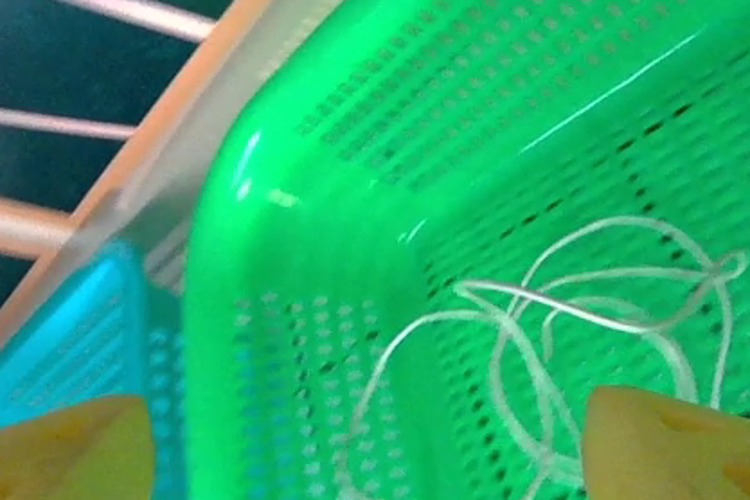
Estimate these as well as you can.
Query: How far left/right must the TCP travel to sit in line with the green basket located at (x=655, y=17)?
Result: right by 10.2 cm
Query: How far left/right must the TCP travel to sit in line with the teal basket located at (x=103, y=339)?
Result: left by 13.9 cm
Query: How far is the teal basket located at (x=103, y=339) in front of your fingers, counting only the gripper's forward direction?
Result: 24.0 cm
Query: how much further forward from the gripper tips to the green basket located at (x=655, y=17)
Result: 17.1 cm
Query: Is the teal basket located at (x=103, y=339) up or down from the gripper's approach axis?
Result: down
